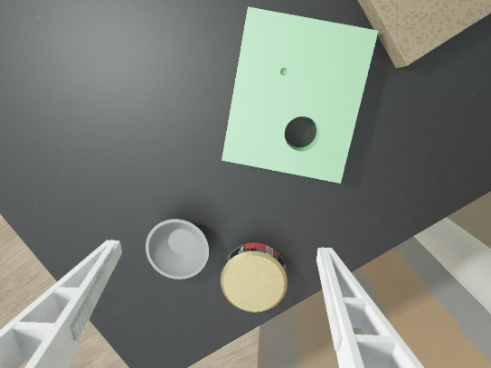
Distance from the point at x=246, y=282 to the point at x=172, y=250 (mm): 110
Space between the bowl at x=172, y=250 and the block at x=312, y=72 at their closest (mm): 89
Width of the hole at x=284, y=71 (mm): 9
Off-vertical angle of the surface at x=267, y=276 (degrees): 90
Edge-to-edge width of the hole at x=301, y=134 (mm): 40
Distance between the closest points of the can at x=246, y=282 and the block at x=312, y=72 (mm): 105
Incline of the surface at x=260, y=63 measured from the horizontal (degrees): 0
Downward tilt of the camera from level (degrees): 76
